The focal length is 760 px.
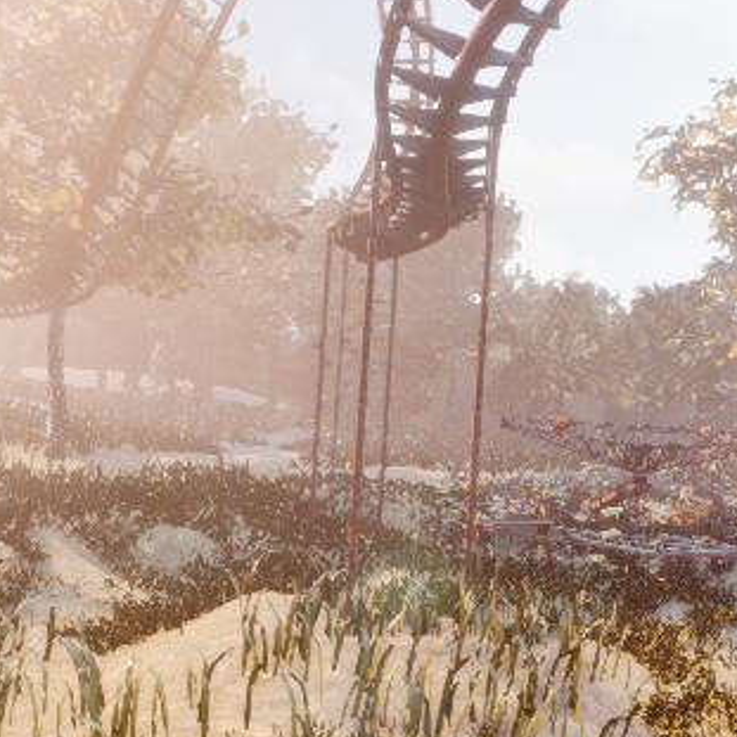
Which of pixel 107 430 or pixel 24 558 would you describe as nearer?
pixel 24 558

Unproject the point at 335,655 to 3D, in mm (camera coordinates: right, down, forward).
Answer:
(-404, 4040, 10652)

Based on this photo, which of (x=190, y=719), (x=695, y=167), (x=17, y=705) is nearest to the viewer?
(x=190, y=719)

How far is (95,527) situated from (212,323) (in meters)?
65.1

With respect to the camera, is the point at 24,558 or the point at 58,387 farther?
the point at 58,387

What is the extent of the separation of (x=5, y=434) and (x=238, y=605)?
2091cm

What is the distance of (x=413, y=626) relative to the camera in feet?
44.7

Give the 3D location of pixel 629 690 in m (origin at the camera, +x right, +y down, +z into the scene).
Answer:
(4.33, 5.34, 11.81)

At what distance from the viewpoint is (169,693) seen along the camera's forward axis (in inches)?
398

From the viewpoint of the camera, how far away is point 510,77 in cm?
1269

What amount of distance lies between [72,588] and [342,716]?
923 centimetres

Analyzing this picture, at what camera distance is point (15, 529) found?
692 inches

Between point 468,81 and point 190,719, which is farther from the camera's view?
point 468,81

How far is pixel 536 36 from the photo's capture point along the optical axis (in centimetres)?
1186

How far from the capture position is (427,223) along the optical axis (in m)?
19.3

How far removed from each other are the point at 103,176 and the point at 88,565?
506 inches

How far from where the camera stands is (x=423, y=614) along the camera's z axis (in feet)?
45.8

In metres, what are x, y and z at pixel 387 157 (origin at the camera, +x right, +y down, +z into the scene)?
(0.48, -4.08, 15.07)

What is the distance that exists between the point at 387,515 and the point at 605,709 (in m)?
17.8

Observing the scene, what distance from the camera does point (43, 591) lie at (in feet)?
51.6

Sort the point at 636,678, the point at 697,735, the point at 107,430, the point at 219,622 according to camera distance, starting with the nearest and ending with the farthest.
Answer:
the point at 697,735 < the point at 636,678 < the point at 219,622 < the point at 107,430

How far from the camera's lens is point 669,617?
14836 millimetres

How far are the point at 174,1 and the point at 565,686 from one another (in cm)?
2194
